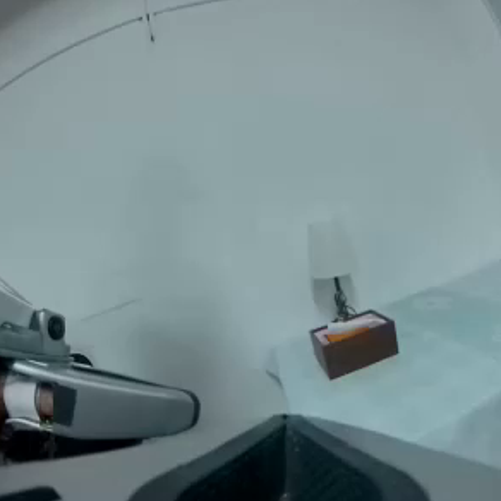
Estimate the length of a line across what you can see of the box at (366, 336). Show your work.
Real size ≈ 20.5 cm
Edges: (318, 356), (393, 326)
Size in the image = √((393 - 318)² + (356 - 326)²) = 81 px
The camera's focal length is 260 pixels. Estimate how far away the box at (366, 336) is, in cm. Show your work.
Distance from the camera = focal length · real size / size in the image = 260 · 20.5 / 81 = 65.8 cm
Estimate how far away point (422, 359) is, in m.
0.589
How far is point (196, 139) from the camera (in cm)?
79.5
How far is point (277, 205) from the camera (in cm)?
87.2
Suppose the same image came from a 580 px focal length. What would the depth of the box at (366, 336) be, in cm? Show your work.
Distance from the camera = focal length · real size / size in the image = 580 · 20.5 / 81 = 146.8 cm
